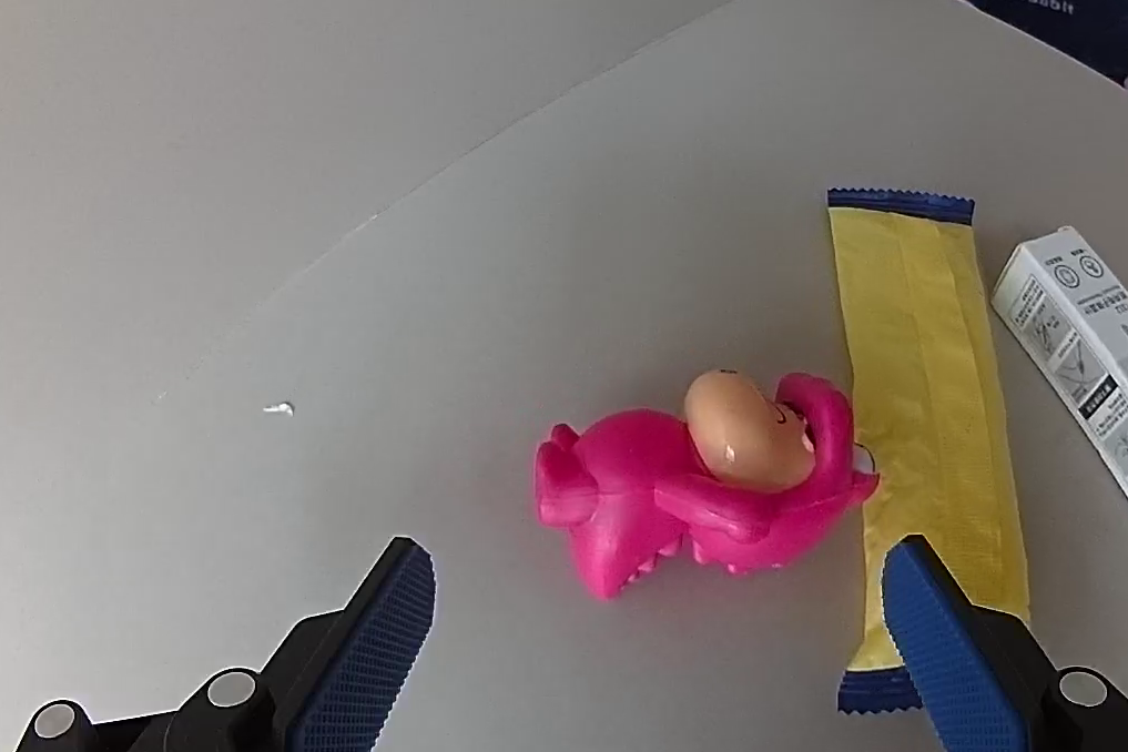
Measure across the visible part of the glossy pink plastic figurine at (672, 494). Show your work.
True size ≈ 5.8 cm
Endpoints: (568, 531), (853, 431)
Size in the image = √((853 - 568)² + (531 - 431)²) = 302 px
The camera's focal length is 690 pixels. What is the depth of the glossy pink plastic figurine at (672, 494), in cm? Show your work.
Depth = focal length × true size / size in the image = 690 × 5.8 / 302 = 13.3 cm
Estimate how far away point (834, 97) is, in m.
0.25
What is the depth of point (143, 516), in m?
0.15
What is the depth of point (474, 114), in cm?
21.7
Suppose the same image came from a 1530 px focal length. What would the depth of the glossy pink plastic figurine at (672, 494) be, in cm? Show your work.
Depth = focal length × true size / size in the image = 1530 × 5.8 / 302 = 29.4 cm
